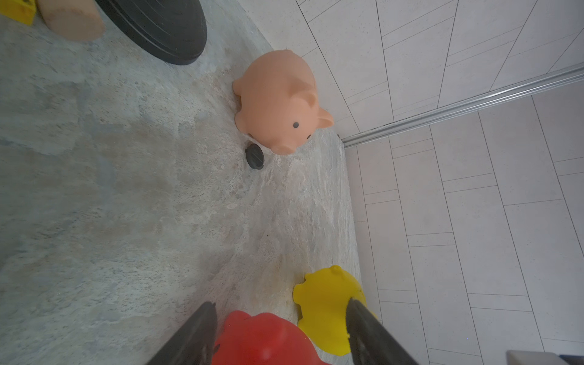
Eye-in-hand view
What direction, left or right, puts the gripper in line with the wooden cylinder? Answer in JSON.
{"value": "left"}
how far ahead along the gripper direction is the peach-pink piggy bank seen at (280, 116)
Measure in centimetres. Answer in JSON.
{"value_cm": 18.0}
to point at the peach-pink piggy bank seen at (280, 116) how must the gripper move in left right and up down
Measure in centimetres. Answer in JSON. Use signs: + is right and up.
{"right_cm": -0.3, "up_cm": 5.5}
